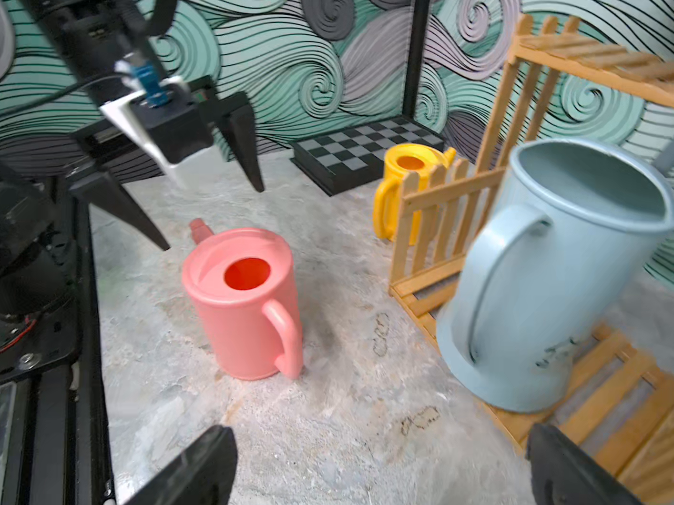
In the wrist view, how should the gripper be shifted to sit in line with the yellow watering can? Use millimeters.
Right 43 mm / up 0 mm
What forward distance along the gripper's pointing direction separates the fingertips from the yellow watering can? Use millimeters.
424 mm
